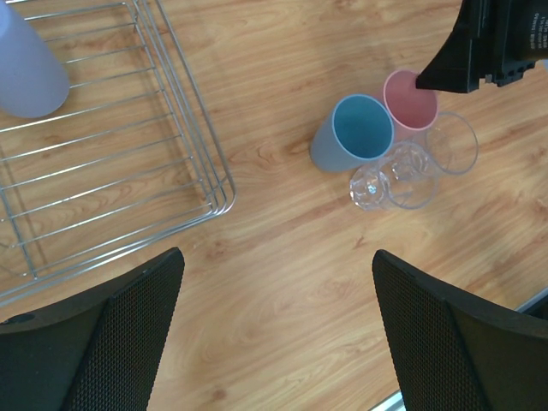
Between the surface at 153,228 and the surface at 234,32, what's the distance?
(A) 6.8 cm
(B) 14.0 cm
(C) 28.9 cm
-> C
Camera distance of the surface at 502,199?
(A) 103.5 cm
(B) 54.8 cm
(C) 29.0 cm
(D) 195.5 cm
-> B
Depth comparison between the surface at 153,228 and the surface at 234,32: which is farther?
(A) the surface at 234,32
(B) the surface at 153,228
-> A
